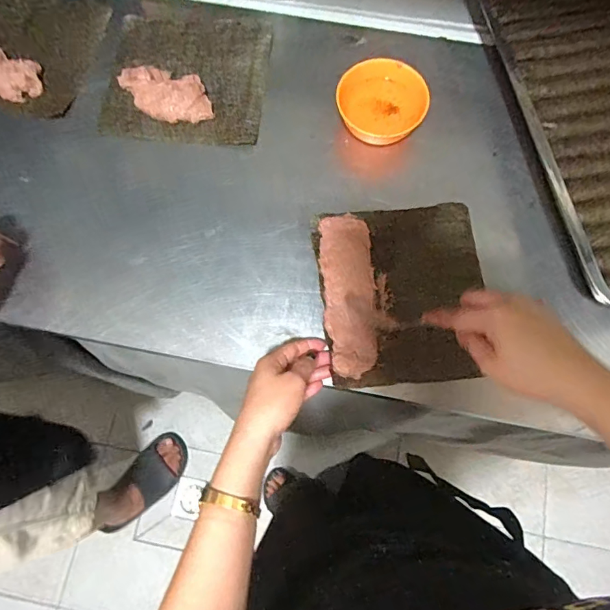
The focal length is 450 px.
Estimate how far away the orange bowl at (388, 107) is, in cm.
54.2
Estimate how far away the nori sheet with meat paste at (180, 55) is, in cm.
57.2
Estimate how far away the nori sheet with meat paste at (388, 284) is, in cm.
50.3
